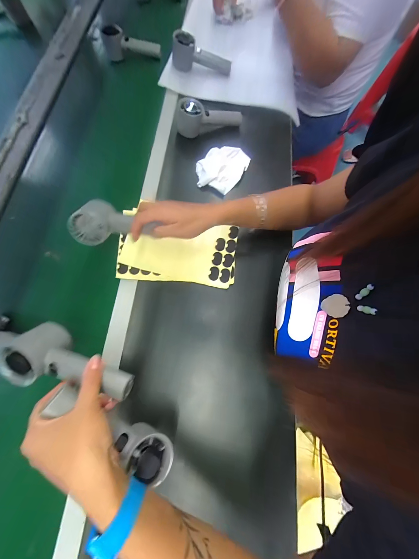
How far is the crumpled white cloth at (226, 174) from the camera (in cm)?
47.8
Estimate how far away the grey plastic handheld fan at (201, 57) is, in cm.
53.5
